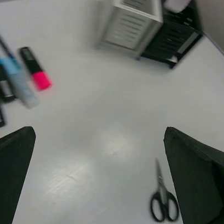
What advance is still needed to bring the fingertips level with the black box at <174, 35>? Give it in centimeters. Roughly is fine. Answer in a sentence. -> The remaining forward travel before the fingers are even with the black box at <174, 35> is 36 cm.
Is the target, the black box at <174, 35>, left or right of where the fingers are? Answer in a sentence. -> To center on the black box at <174, 35>, the arm must translate right.
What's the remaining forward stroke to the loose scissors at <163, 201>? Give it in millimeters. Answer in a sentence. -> Depth-wise, along the approach, the loose scissors at <163, 201> lies in front of the fingers by 37 mm.
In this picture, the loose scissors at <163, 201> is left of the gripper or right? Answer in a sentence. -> For alignment with the loose scissors at <163, 201>, the direction of travel is right.
